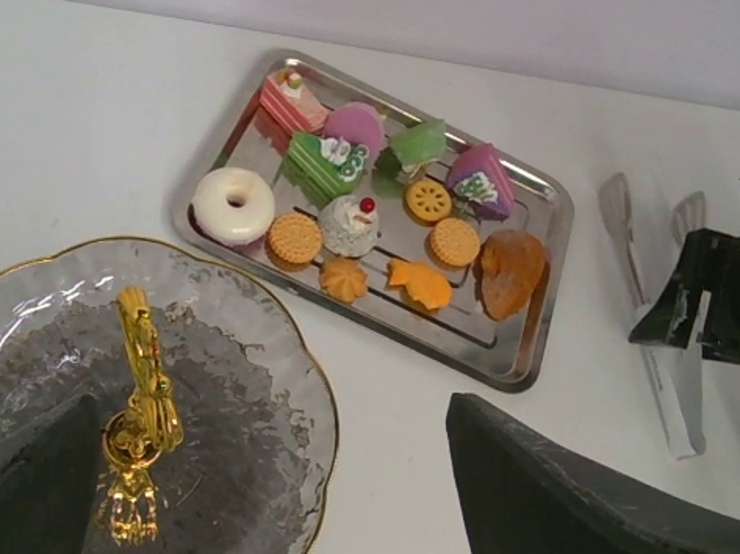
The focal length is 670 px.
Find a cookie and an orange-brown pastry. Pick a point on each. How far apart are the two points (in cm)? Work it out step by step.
Cookie: at (456, 243), depth: about 62.3 cm
Orange-brown pastry: at (423, 282), depth: about 59.5 cm
Gap in the image plane: about 5.3 cm
Depth gap = 62.3 - 59.5 = 2.8 cm
Straight-line distance = sqrt(gap in the image plane^2 + depth gap^2) = sqrt(5.3^2 + 2.8^2) = 6.0 cm
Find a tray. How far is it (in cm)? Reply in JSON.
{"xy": [492, 349], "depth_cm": 60.0}
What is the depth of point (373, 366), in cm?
56.4
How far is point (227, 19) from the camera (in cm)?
67.6
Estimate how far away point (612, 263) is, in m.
0.677
